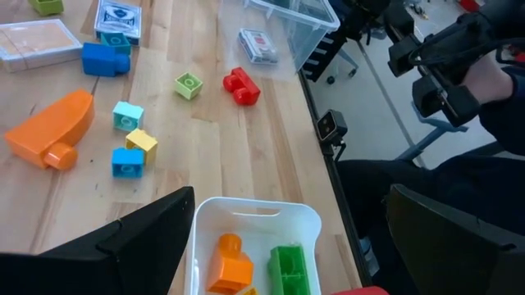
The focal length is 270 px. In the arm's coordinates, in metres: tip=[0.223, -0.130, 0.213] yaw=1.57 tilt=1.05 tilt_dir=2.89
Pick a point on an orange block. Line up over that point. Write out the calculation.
Orange block: at (228, 262)
Spot straight below the gripper: (188, 288)
Error right in the image ≈ 0.022 m
Error up in the image ≈ 0.013 m
Image right, in the arm's axes = (cos(yaw), sin(yaw)) = (cos(1.57), sin(1.57)) = (0.001, 1.000)
Image up, in the arm's axes = (-sin(yaw), cos(yaw)) = (-1.000, 0.001)
Move = error right * image right + error up * image up = 0.022 * (0.001, 1.000) + 0.013 * (-1.000, 0.001) = (-0.013, 0.022) m
Target = tip + move = (0.223, -0.130) + (-0.013, 0.022) = (0.210, -0.108) m
Length of the move = sqrt((-0.013)^2 + 0.022^2) = 0.026 m
Lined up before moving (within 0.02 m)? 0.026 >= 0.02, so no
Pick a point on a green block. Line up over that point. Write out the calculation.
Green block: at (289, 269)
Spot straight below the gripper: (188, 288)
Error right in the image ≈ 0.100 m
Error up in the image ≈ 0.021 m
Image right, in the arm's axes = (cos(yaw), sin(yaw)) = (cos(1.57), sin(1.57)) = (0.001, 1.000)
Image up, in the arm's axes = (-sin(yaw), cos(yaw)) = (-1.000, 0.001)
Move = error right * image right + error up * image up = 0.100 * (0.001, 1.000) + 0.021 * (-1.000, 0.001) = (-0.021, 0.100) m
Target = tip + move = (0.223, -0.130) + (-0.021, 0.100) = (0.202, -0.030) m
Length of the move = sqrt((-0.021)^2 + 0.100^2) = 0.102 m
Lined up before moving (within 0.02 m)? 0.102 >= 0.02, so no
